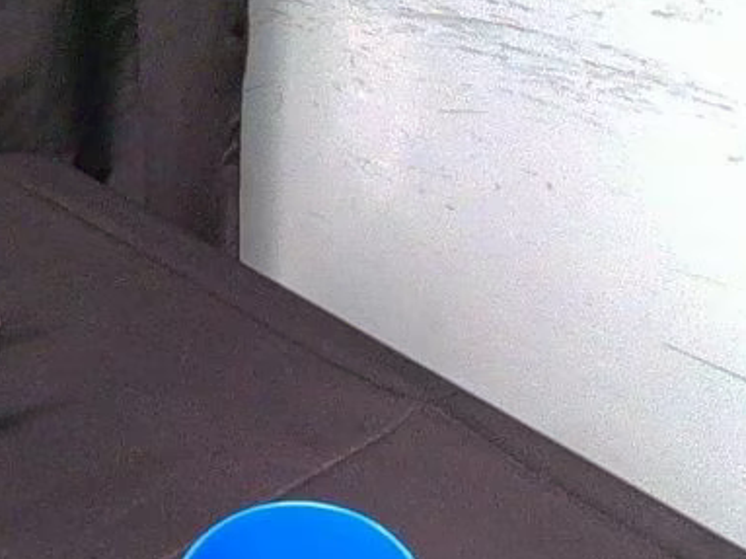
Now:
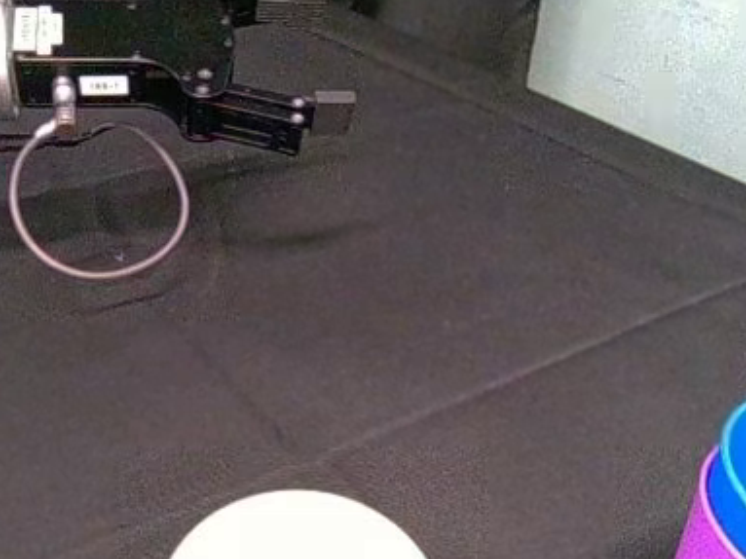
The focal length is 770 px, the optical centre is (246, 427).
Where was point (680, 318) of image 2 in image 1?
[312, 485]
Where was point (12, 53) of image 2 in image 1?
out of view
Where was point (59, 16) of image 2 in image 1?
out of view
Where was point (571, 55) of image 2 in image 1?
[281, 193]
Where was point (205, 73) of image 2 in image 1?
out of view
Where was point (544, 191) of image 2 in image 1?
[216, 360]
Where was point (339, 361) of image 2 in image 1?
out of view
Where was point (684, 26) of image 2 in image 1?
[361, 177]
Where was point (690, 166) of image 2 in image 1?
[341, 327]
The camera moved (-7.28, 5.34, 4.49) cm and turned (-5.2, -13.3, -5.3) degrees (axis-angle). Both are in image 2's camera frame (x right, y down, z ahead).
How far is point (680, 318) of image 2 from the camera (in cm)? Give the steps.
Same point in image 1: (312, 485)
Lens distortion: small
With the camera's turn undone = (312, 485) rotated by (5.2, 13.3, 5.3) degrees = (496, 431)
Parallax in x = 496 - 680 = -184 px
Pixels from centre = 496 - 246 = 250 px
Depth = (focal length * move right - pixels from centre * move ahead) / parallax = (770 * (-7.28) - 250 * 4.49) / (-184) = (-5605.6 - 1122.5) / (-184) = -6728.1 / (-184) = 36.6 cm
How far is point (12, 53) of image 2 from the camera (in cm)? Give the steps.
Same point in image 1: out of view, so can't triangulate
Depth by eye: about 32.4 cm
